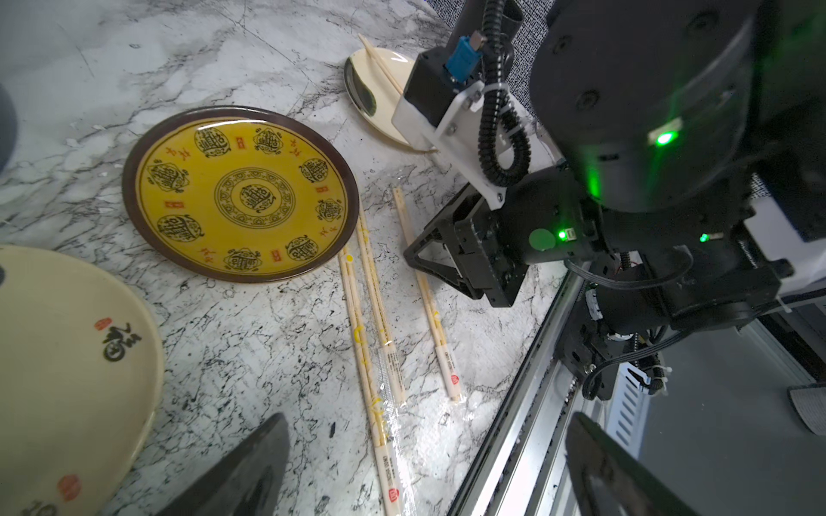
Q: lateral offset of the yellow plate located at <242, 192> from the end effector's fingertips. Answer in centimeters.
13.6 centimeters to the left to line up with the yellow plate located at <242, 192>.
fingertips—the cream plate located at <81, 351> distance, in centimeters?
Around 18.3 centimeters to the cream plate located at <81, 351>.
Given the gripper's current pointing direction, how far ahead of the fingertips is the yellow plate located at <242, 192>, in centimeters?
About 15.5 centimeters.
